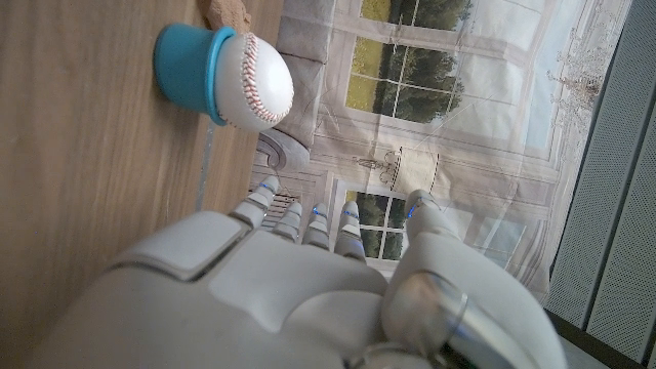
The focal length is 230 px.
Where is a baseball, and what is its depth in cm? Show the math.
Location: (253, 87)
Opposite edges: (215, 87), (290, 76)
Size in pixels = sqrt((290 - 215)^2 + (87 - 76)^2) = 76 px
Actual size: about 6.0 cm
Depth = focal length * actual size / size in pixels = 230 * 6.0 / 76 = 18.2 cm
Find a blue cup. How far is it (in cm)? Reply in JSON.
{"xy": [188, 45], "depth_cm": 16.7}
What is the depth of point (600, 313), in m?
1.072
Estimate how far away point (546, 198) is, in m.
0.617
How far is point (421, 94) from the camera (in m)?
0.566
